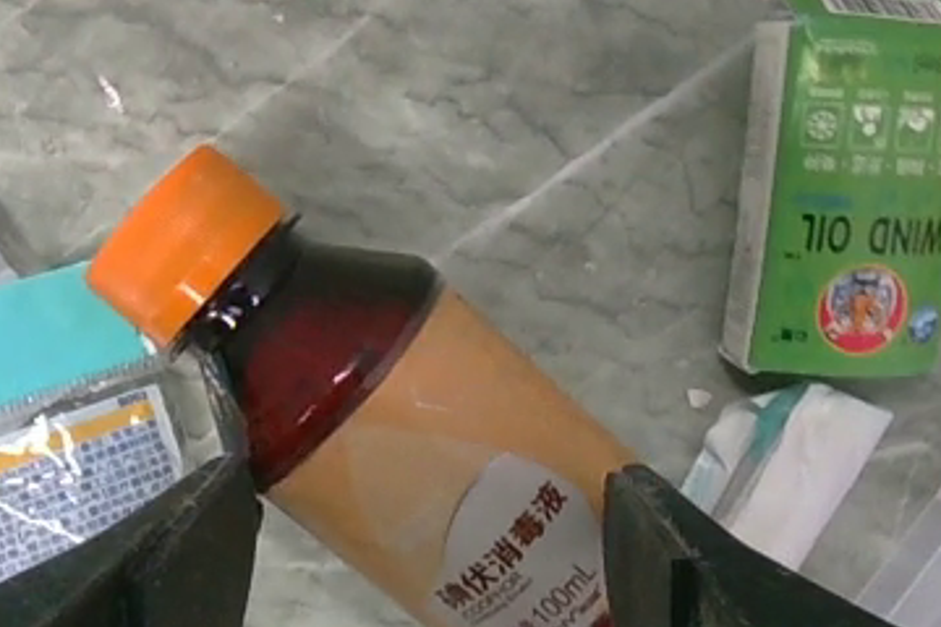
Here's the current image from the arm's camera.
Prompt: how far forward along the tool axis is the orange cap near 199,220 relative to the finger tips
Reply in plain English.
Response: 2.1 centimetres in the pointing direction.

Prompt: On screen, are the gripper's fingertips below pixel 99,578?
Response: No.

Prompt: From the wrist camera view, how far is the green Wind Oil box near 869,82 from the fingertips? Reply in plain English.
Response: 8.8 centimetres away.

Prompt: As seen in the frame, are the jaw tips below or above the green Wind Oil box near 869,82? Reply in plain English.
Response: The jaw tips appear below the green Wind Oil box near 869,82 in the frame.

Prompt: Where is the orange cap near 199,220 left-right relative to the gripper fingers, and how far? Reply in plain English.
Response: About 3.3 centimetres left, I think.

